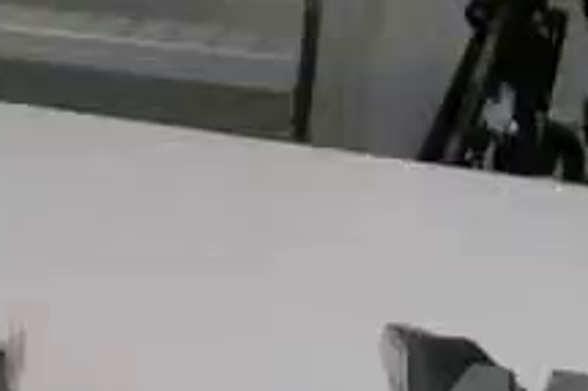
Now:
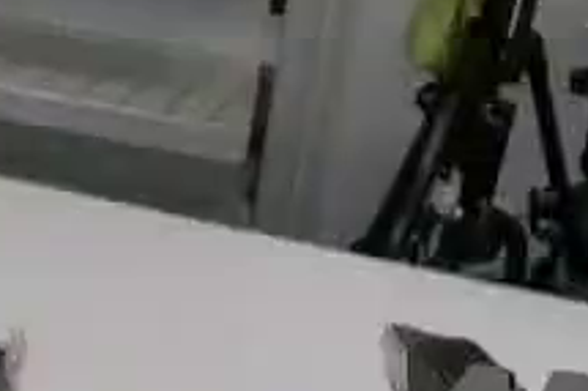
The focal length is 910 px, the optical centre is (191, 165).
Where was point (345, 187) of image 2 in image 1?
[396, 109]
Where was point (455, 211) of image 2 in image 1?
[509, 127]
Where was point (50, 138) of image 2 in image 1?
[95, 83]
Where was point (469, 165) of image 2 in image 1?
[520, 82]
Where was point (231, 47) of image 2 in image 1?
out of view
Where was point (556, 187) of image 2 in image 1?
out of view
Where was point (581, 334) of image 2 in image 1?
out of view
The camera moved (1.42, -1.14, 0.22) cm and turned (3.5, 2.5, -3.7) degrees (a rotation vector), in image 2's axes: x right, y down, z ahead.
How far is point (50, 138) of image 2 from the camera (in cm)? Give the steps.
Same point in image 1: (95, 83)
Lens distortion: small
Without the rotation = (95, 83) rotated by (-3.5, -2.5, 3.7) degrees = (59, 131)
Disparity in x = 59 - 50 = 9 px, too small to triangulate
Estimated depth ≈ 146.7 cm
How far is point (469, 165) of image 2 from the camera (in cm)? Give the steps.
Same point in image 1: (520, 82)
Lens distortion: small
Without the rotation = (520, 82) rotated by (-3.5, -2.5, 3.7) degrees = (478, 158)
Disparity in x = 478 - 469 = 9 px, too small to triangulate
Estimated depth ≈ 101.3 cm
